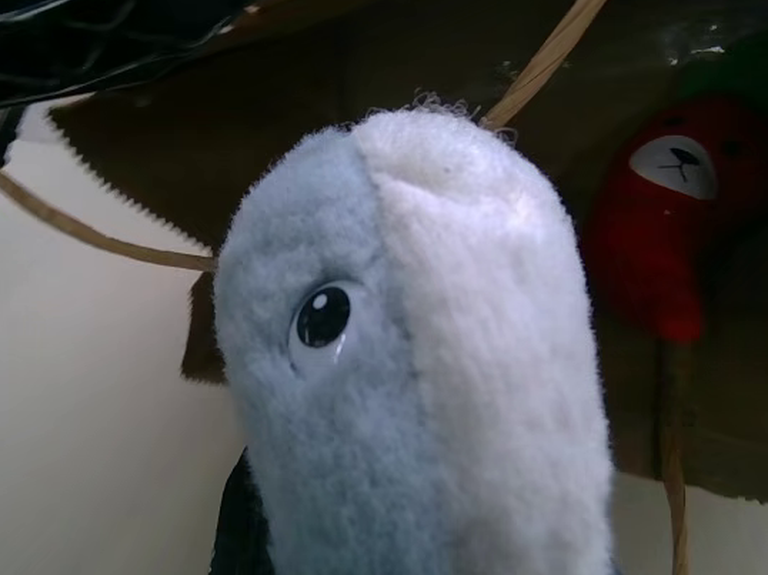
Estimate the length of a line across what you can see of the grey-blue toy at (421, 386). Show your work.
Real size: about 4.1 cm
Endpoints: (238, 415), (597, 359)
Size in pixels = sqrt((597 - 238)^2 + (415 - 359)^2) = 363 px
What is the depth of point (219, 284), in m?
0.070
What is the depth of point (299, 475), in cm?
6.0
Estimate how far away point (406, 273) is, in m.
0.056
